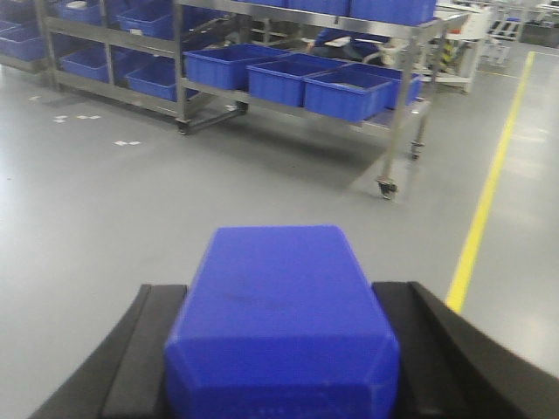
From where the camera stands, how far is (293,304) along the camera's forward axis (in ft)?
0.291

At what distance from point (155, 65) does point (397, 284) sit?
336.4 centimetres

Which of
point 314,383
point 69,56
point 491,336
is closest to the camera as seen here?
point 314,383

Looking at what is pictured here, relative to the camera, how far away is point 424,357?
0.290 feet

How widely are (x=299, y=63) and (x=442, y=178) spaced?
3.682ft

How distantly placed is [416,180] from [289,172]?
735mm

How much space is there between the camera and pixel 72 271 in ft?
5.374

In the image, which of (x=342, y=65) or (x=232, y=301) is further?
(x=342, y=65)

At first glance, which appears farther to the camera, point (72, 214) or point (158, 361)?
point (72, 214)

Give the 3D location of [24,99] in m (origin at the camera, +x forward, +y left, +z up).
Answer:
(3.262, 1.911, 0.719)

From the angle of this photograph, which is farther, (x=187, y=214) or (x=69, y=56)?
(x=69, y=56)

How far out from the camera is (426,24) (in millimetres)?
2018

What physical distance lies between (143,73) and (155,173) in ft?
3.592

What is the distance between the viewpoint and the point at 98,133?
2.814 m

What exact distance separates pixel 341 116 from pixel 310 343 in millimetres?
2184

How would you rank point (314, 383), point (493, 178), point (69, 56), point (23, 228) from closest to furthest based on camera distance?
point (314, 383), point (23, 228), point (493, 178), point (69, 56)

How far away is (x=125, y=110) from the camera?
323.0 centimetres

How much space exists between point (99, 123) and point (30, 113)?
0.506 metres

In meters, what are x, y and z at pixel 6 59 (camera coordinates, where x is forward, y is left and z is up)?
(3.494, 2.198, 1.089)

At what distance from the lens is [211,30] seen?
112.09 inches

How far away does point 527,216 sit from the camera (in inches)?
86.97

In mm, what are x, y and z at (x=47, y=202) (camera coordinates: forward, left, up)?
(2052, 1095, -37)

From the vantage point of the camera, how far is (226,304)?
0.089 metres
